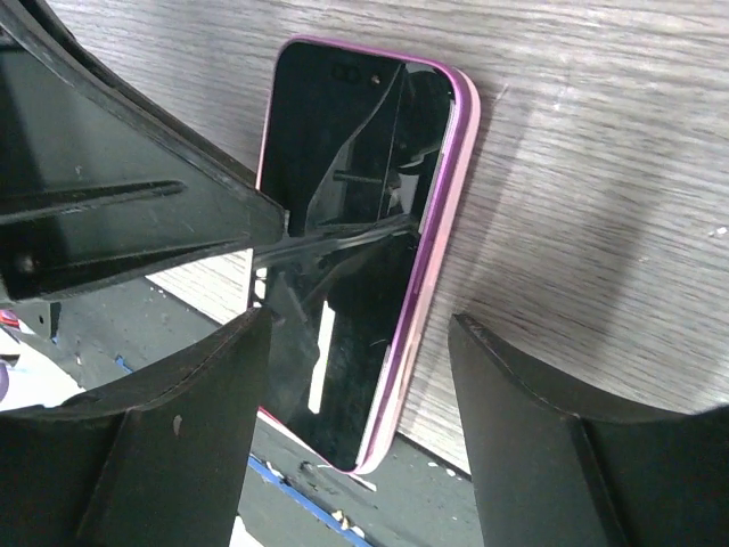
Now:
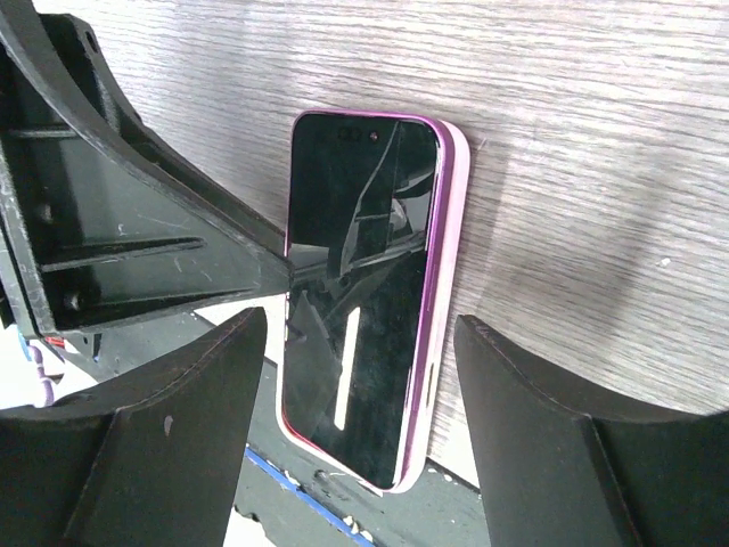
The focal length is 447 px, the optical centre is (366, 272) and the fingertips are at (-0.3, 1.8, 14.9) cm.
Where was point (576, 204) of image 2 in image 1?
[615, 163]
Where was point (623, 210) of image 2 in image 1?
[671, 169]
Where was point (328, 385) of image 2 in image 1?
[304, 370]
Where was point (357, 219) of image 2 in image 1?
[344, 177]
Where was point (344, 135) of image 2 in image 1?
[338, 73]
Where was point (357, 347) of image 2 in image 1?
[334, 331]
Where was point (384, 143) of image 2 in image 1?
[384, 87]
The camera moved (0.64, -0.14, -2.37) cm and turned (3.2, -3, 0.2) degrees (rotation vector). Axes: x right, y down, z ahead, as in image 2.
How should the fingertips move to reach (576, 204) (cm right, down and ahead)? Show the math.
Same point in image 1: (615, 163)
Lens distortion: small
With the camera's turn undone = (615, 163) rotated by (-3.2, 3, -0.2) degrees = (643, 185)
Parallax in x = 643 - 576 = 67 px
Pixels from centre = 643 - 366 = 277 px
Depth = (focal length × move right - pixels from centre × move ahead) / parallax = (447 × 0.64 - 277 × (-2.37)) / 67 = (286.08 - (-656.49)) / 67 = 942.57 / 67 = 14.1 cm
Right of the camera = (x - centre x) × depth / focal length = (576 - 366) × 14.1 / 447 = 6.6 cm
Down from the camera = (y - centre y) × depth / focal length = (204 - 272) × 14.1 / 447 = -2.1 cm
Offset = (right, down, depth) - fingertips = (6.6, -2.1, 14.1) - (-0.3, 1.8, 14.9) = (6.9, -3.9, -0.8) cm
Between the fingers? no
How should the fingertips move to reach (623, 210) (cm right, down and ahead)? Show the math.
Same point in image 1: (671, 169)
Lens distortion: small
With the camera's turn undone = (671, 169) rotated by (-3.2, 3, -0.2) degrees = (702, 190)
Parallax in x = 702 - 623 = 79 px
Pixels from centre = 702 - 366 = 336 px
Depth = (focal length × move right - pixels from centre × move ahead) / parallax = (447 × 0.64 - 336 × (-2.37)) / 79 = (286.08 - (-796.32)) / 79 = 1082.4 / 79 = 13.7 cm
Right of the camera = (x - centre x) × depth / focal length = (623 - 366) × 13.7 / 447 = 7.9 cm
Down from the camera = (y - centre y) × depth / focal length = (210 - 272) × 13.7 / 447 = -1.9 cm
Offset = (right, down, depth) - fingertips = (7.9, -1.9, 13.7) - (-0.3, 1.8, 14.9) = (8.2, -3.7, -1.2) cm
Between the fingers? no
